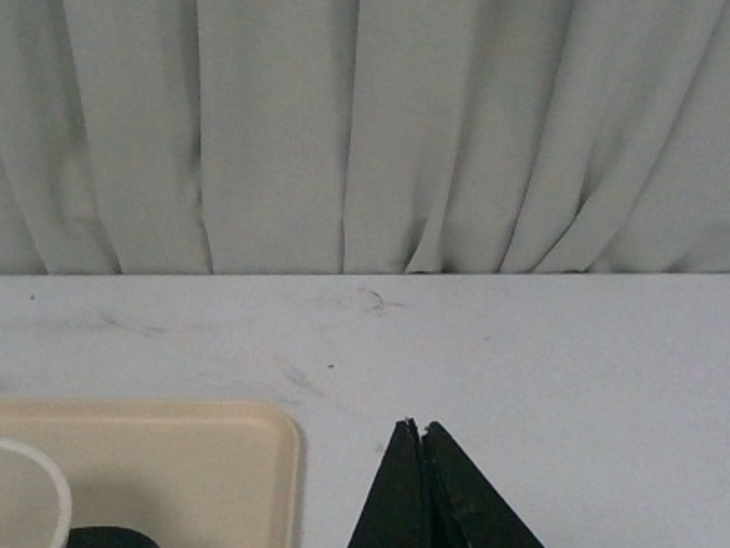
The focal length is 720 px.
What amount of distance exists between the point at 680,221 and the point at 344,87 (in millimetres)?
268

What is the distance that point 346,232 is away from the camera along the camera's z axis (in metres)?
0.536

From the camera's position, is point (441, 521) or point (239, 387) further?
point (239, 387)

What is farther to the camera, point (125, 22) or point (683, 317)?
point (683, 317)

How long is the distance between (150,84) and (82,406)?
0.203m

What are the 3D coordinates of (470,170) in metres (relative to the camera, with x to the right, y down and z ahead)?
(0.073, -0.071, 0.502)

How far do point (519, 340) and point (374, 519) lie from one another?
0.444 metres

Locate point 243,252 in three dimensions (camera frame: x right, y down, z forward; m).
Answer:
(-0.094, -0.017, 0.548)

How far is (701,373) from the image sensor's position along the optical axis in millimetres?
484

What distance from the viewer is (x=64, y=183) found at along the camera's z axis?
1.637ft

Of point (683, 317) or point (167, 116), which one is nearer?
point (167, 116)

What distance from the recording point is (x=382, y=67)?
440 mm

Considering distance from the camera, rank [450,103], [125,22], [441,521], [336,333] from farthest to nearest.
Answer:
[336,333] → [450,103] → [125,22] → [441,521]

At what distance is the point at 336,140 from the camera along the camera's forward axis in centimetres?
48.1

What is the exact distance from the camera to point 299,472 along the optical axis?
40.3 centimetres

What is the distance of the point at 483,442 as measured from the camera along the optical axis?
428mm

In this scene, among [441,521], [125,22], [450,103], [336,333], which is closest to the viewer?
[441,521]

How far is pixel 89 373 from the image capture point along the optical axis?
46.9 centimetres

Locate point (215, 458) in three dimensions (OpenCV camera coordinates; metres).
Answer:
(-0.085, 0.105, 0.406)

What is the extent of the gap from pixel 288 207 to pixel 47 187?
0.170 metres

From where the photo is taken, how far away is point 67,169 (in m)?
0.491

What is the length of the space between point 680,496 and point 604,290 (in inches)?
7.69

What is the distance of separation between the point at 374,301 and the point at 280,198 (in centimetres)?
10.5
